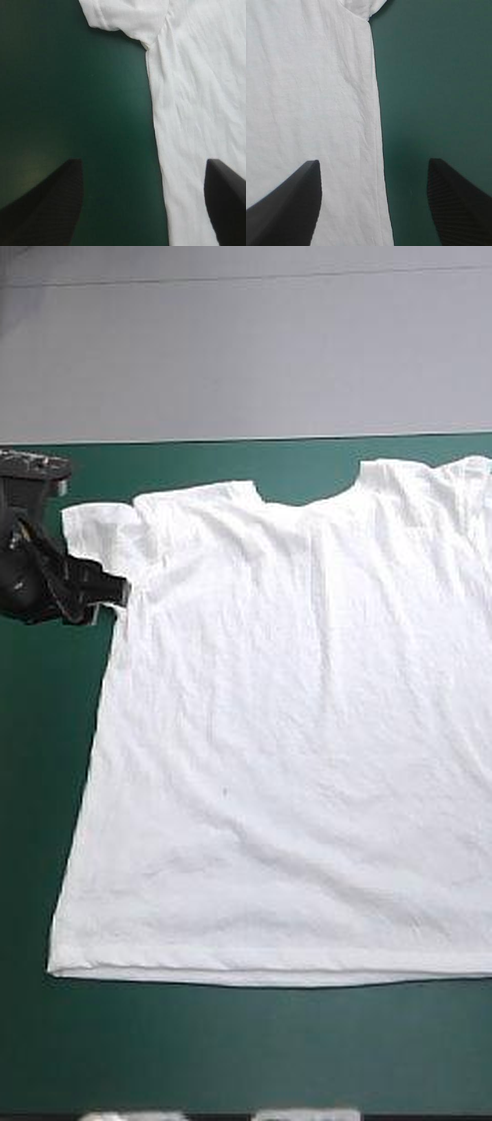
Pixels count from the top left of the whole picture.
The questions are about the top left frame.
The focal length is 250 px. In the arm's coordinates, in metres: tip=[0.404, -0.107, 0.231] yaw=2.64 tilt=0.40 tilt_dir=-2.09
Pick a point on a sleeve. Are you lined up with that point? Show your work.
Sleeve: pixel (125, 15)
Going straight down, the gripper lands at: (144, 145)
Offset right in the picture ~ -0.015 m
Offset up in the picture ~ 0.136 m
Picture right, in the arm's axes = (cos(yaw), sin(yaw)) = (cos(2.64), sin(2.64)) = (-0.877, 0.481)
Picture up, in the arm's axes = (-sin(yaw), cos(yaw)) = (-0.481, -0.877)
Move = offset right * picture right + offset up * picture up = -0.015 * (-0.877, 0.481) + 0.136 * (-0.481, -0.877) = (-0.052, -0.126) m
New position = tip + move = (0.404, -0.107) + (-0.052, -0.126) = (0.352, -0.233) m
Distance to move = sqrt((-0.052)**2 + (-0.126)**2) = 0.136 m
Lined up (within 0.02 m)? 0.136 >= 0.02, so no
